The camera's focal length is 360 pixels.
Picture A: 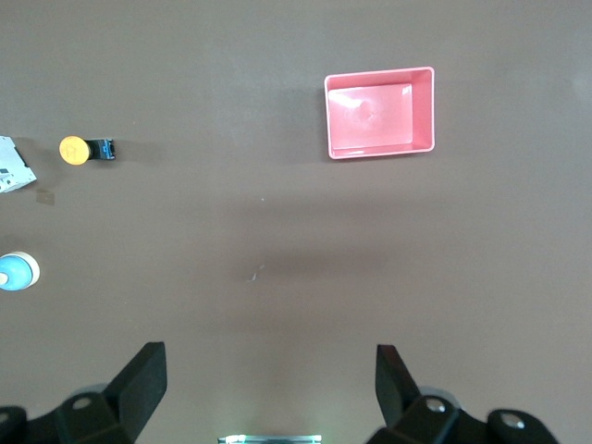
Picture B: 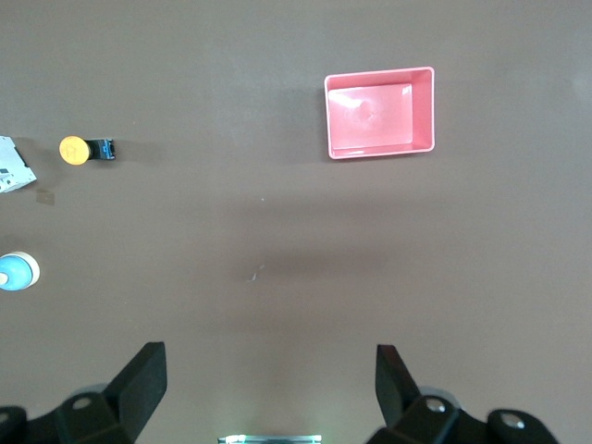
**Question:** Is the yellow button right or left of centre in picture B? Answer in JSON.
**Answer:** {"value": "left"}

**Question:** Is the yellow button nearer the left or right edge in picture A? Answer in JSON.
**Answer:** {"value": "left"}

